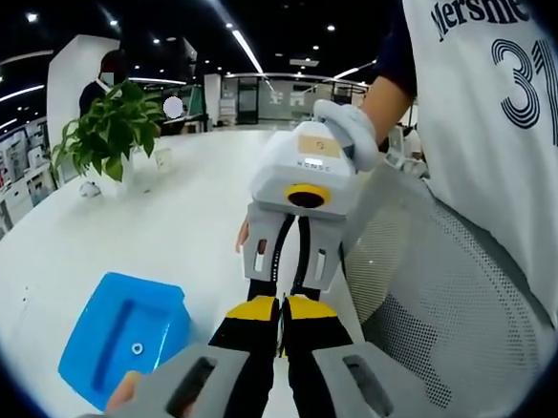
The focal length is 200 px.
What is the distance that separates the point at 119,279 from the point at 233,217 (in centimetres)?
26.1

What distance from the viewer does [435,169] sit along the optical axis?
0.19m

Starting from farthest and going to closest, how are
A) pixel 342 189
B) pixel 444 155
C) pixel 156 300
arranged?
1. pixel 156 300
2. pixel 444 155
3. pixel 342 189

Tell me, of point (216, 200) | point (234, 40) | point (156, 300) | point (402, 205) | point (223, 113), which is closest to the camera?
point (156, 300)

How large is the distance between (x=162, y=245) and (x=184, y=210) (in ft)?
0.42

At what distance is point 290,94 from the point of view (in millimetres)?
5273

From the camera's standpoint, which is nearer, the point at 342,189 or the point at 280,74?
the point at 342,189

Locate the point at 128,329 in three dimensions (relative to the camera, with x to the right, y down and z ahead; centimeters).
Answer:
(-18.5, 15.0, 16.2)

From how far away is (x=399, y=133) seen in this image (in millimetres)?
1731

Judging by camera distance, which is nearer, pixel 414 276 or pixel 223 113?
pixel 414 276

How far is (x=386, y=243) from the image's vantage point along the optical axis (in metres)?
0.27

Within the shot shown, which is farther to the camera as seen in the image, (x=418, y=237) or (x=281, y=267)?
(x=281, y=267)

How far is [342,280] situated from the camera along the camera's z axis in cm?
26.8

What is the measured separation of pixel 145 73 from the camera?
3.59 m

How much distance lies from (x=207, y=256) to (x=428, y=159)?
0.35m

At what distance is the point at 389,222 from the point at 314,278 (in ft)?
0.59

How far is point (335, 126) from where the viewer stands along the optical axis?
0.14 m

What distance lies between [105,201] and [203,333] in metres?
0.54

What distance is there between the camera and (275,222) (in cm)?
16.9

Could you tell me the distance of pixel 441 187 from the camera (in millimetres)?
183

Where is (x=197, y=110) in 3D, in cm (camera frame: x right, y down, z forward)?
(-69.9, -84.5, 147.8)

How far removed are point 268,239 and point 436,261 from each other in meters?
0.21

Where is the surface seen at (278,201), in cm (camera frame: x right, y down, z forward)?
(0.0, -0.5, 14.1)
